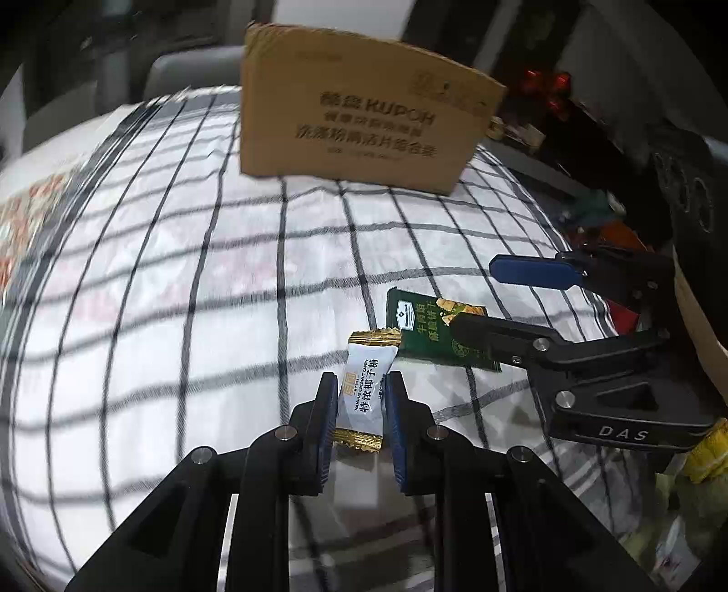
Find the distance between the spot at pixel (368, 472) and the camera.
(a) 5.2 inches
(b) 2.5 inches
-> a
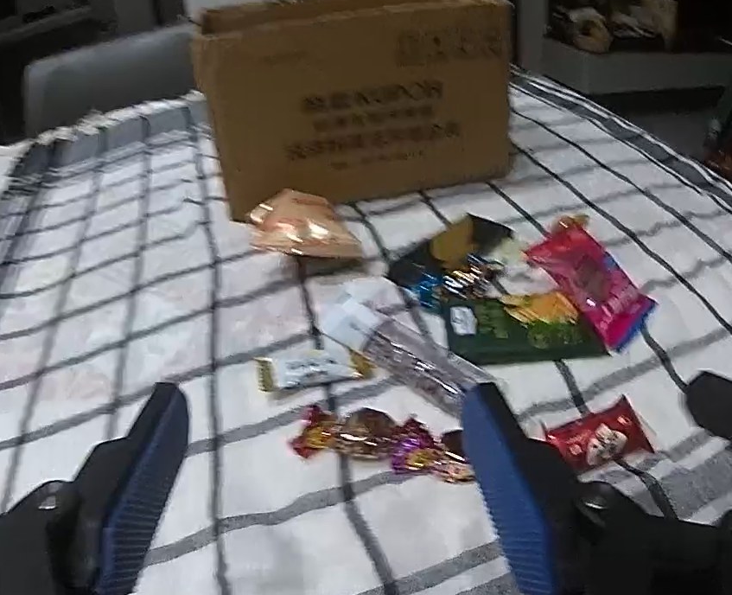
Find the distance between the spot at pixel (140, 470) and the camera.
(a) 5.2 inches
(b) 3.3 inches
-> b
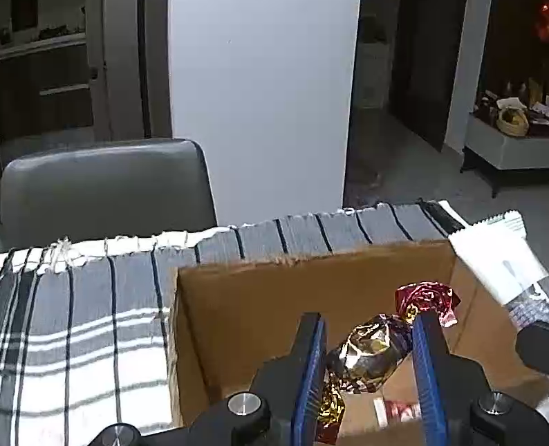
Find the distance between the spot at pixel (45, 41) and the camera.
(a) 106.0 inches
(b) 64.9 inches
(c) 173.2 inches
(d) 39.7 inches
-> a
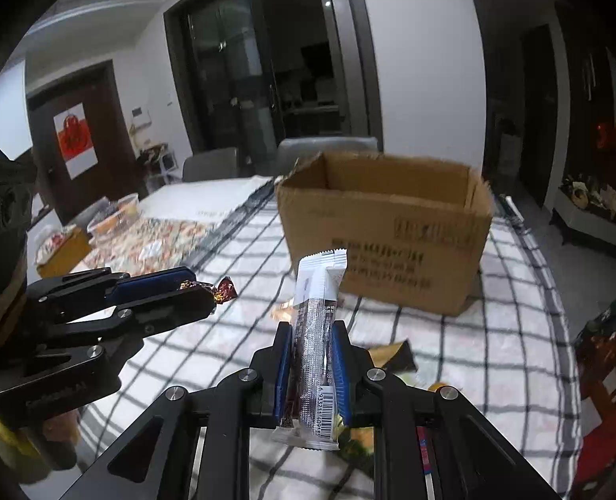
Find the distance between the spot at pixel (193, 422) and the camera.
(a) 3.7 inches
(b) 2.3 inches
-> b
